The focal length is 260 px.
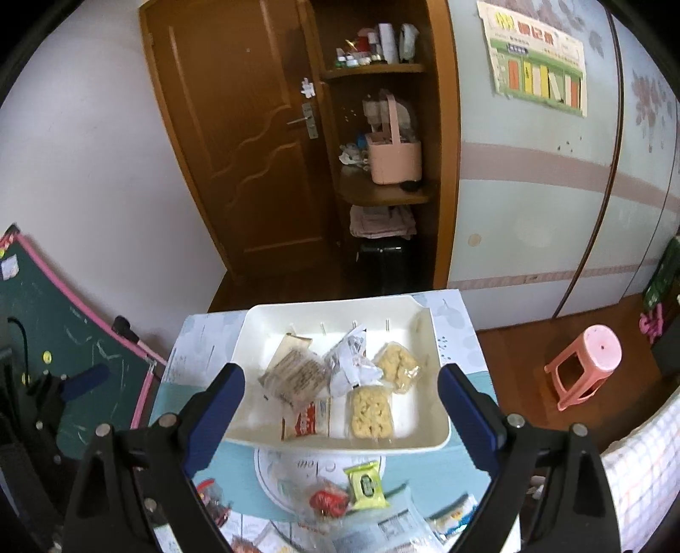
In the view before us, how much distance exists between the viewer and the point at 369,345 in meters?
0.461

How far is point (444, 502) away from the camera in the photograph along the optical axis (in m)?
0.251

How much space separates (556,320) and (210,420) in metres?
1.625

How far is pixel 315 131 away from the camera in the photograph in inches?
43.21

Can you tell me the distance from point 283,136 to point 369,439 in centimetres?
131.8

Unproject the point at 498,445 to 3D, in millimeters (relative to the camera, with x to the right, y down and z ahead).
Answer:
(49, 47, 59)

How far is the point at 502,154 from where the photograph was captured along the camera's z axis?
0.568 m

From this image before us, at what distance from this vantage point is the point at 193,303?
1334 mm

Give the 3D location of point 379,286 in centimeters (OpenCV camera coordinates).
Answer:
(19.3, -3.4, 127.4)

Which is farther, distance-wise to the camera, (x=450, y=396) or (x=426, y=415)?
(x=426, y=415)

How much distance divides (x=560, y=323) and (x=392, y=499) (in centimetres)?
143.2

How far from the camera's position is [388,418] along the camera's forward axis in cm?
33.5

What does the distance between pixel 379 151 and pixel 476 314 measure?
81.2cm

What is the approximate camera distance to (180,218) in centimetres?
122.6

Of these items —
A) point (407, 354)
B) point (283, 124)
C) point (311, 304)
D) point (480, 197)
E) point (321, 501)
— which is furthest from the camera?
point (283, 124)

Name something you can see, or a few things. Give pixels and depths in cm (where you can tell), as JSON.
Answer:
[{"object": "crumpled white wrapper", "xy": [351, 366], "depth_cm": 37.1}, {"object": "table", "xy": [472, 336], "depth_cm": 43.5}, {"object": "round plate", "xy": [272, 472], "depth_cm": 32.0}, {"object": "red-and-white sachet", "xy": [308, 421], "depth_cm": 35.9}, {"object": "white bin", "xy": [425, 443]}, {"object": "brown-labelled pack", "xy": [293, 377], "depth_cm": 38.3}]

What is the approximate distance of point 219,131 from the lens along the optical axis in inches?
42.20

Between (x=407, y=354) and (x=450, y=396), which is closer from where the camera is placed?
(x=450, y=396)
